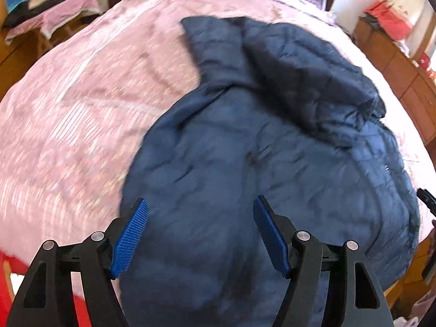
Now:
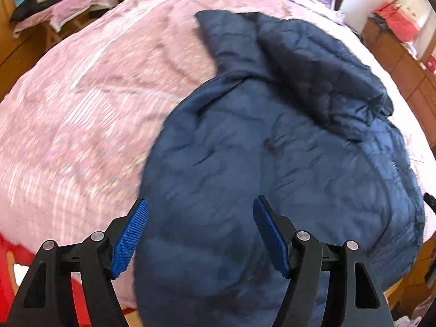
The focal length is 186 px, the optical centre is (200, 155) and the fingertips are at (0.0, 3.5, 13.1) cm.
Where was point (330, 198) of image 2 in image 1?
[315, 212]
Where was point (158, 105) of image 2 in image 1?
[140, 119]
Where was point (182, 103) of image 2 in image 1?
[163, 116]
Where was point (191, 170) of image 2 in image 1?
[172, 187]
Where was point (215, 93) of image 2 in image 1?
[197, 104]
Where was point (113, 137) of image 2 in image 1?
[95, 153]
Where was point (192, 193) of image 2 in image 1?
[172, 210]
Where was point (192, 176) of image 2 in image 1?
[172, 193]
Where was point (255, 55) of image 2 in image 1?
[240, 62]
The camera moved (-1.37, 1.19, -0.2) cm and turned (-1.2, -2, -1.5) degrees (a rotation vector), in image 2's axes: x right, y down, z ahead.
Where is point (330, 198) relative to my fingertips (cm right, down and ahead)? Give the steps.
Match in image 1: (315, 212)
Lens distortion: too large to triangulate
Depth by eye ≈ 15.6 cm
Right of the camera ≈ 13.6 cm
Down from the camera ≈ 4.5 cm
Offset = (right, down, depth) - fingertips = (13.6, 4.5, 15.6) - (0.0, 3.5, 13.1) = (13.6, 1.0, 2.5) cm
Between the fingers? no
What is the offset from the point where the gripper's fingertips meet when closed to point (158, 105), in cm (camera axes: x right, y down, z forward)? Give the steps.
Match in image 1: (140, 119)
Lens distortion: too large to triangulate
Depth by eye ≈ 23.6 cm
Right of the camera ≈ -5.5 cm
Down from the camera ≈ -6.6 cm
Offset = (right, down, depth) - fingertips = (-5.5, -6.6, 23.6) - (0.0, 3.5, 13.1) = (-5.5, -10.1, 10.5) cm
Between the fingers? no
